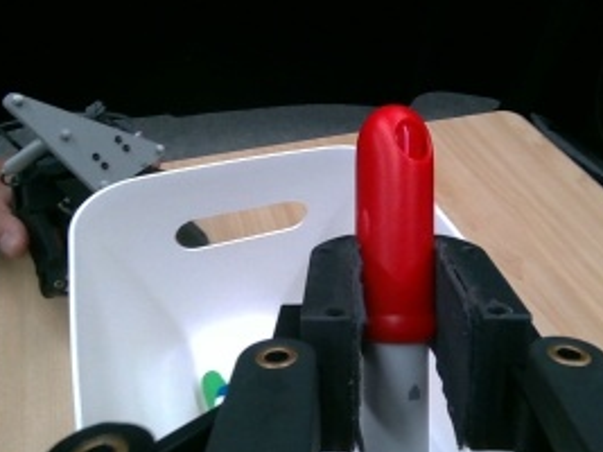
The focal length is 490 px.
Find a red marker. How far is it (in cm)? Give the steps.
Pixel: (403, 209)
Opposite edges: (395, 105), (395, 342)
Apparent span = 342 - 105 = 237 px
True span ≈ 5.2 cm
Distance = focal length · true span / apparent span = 490 · 5.2 / 237 = 10.8 cm
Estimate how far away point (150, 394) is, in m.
0.304
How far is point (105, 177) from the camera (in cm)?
29.6
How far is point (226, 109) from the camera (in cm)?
149.5
